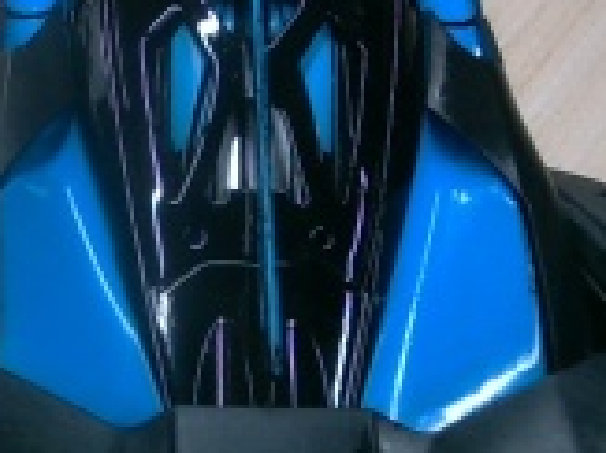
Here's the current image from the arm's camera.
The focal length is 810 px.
Q1. What's the camera depth reading for the spot at [262, 347] (inches)? Tell me briefly.
A1. 2.7in.

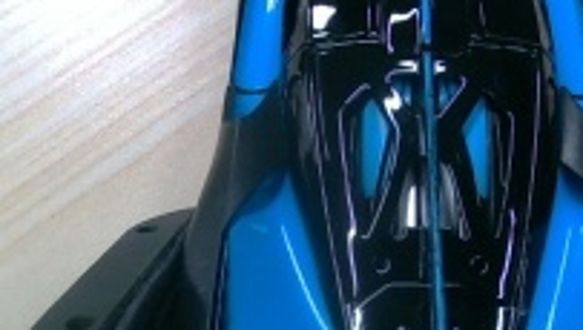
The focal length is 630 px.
Q2. What's the camera depth reading for the spot at [30, 176] (inches)? Tell me briefly.
A2. 5.0in.

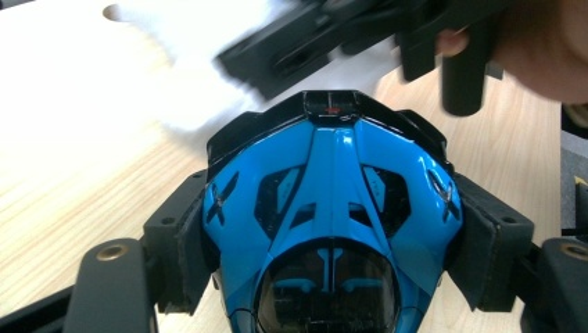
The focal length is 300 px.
Q3. What's the camera depth reading for the spot at [448, 133] (inches)? Tell me briefly.
A3. 12.3in.

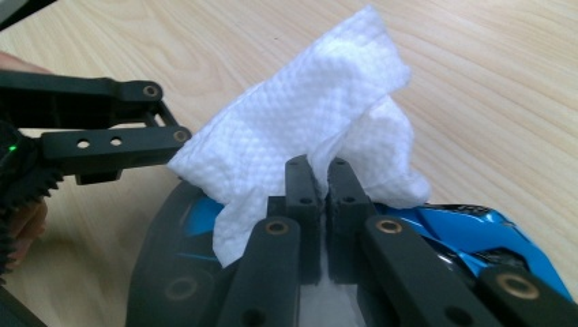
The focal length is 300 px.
Q4. What's the camera depth reading for the white wipe near [307, 123] (inches)? Tell me briefly.
A4. 3.8in.

